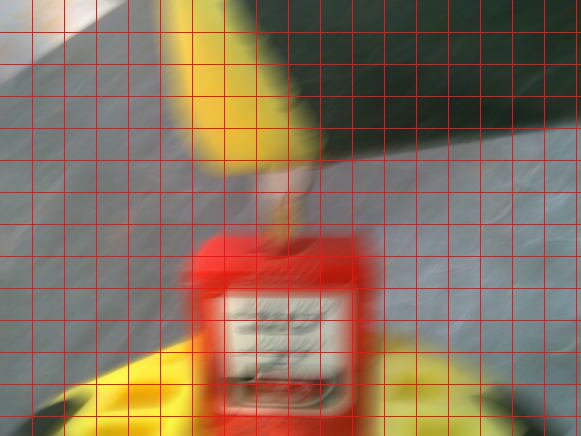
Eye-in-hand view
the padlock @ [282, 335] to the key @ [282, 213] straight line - 2.5 centimetres
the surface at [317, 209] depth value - 26.4 centimetres
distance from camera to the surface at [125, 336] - 24.3 centimetres
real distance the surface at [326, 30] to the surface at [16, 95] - 53.6 centimetres
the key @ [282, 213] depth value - 7.4 centimetres
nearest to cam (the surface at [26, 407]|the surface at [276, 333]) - the surface at [276, 333]
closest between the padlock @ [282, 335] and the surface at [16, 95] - the padlock @ [282, 335]
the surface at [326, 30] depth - 3.9 centimetres
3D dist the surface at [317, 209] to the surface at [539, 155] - 16.1 centimetres
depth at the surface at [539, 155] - 24.9 centimetres
